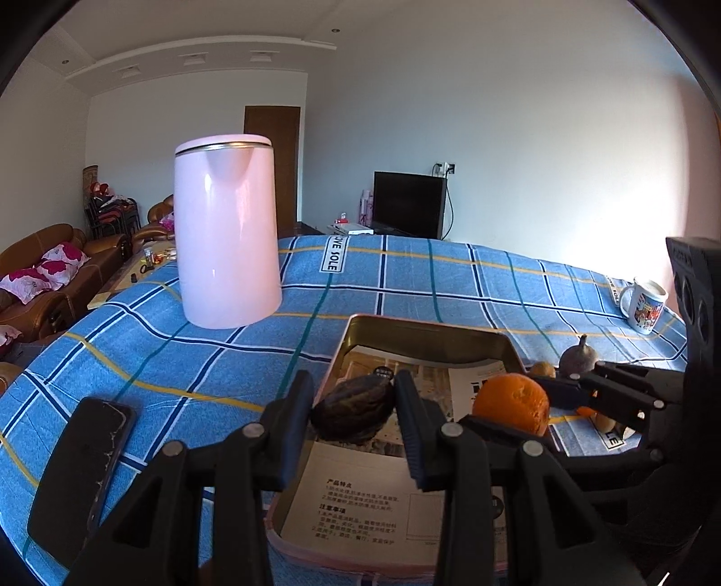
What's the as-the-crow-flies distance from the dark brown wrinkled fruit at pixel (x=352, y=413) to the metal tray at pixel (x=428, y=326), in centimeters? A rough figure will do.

About 16 cm.

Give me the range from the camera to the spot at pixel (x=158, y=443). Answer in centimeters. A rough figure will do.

Close to 15 cm.

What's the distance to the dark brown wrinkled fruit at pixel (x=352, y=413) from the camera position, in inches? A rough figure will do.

Depth: 4 in.

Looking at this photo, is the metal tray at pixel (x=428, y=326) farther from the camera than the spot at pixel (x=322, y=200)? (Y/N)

N

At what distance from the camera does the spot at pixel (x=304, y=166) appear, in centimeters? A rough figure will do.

394 cm from the camera.

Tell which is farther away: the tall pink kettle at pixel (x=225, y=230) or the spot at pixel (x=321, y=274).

The spot at pixel (x=321, y=274), it's more distant.

